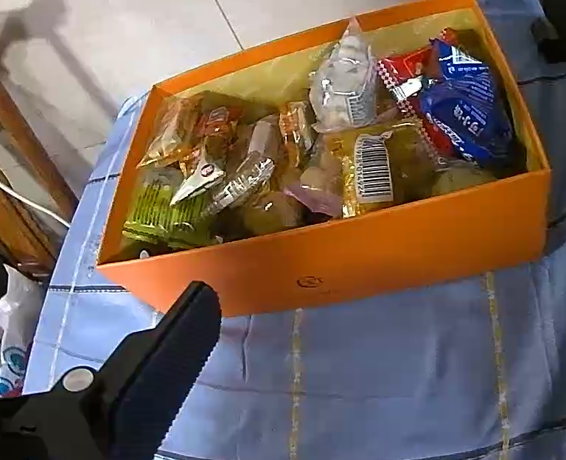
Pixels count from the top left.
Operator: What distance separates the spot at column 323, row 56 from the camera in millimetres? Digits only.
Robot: 408
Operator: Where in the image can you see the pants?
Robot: not in frame
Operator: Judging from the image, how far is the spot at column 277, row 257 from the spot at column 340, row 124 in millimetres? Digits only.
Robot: 106
